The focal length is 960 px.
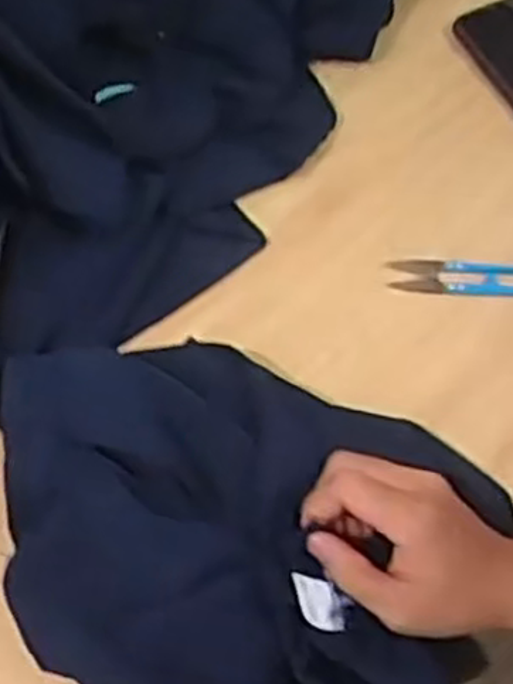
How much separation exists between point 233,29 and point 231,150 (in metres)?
0.097

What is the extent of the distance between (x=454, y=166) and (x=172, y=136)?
0.230 m

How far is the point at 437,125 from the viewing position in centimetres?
81.7

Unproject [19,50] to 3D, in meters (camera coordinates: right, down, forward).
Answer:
(-0.152, -0.187, 0.607)

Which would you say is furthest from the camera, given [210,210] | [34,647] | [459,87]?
[459,87]

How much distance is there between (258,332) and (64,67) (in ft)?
0.760

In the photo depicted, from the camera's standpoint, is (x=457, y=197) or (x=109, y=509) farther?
(x=457, y=197)

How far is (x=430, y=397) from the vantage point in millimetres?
694

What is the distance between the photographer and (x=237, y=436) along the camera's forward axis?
2.028 feet

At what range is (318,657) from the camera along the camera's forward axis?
54.8cm

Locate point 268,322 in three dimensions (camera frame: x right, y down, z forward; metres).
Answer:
(0.008, -0.014, 0.715)

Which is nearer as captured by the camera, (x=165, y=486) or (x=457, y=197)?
(x=165, y=486)

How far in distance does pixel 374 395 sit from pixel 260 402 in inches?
3.74

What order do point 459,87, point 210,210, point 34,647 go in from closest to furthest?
1. point 34,647
2. point 210,210
3. point 459,87

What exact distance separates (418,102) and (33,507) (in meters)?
0.483

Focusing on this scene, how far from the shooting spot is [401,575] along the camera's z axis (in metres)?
0.577

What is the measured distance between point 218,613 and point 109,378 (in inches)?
6.51

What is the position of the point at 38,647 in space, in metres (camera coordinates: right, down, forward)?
(-0.127, 0.179, 0.546)

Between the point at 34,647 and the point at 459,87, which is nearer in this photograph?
the point at 34,647

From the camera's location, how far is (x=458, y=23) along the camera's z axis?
0.855 m

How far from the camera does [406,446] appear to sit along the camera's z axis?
2.159ft

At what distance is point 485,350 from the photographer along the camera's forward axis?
2.355 feet

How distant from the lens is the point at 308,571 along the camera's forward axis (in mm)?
576
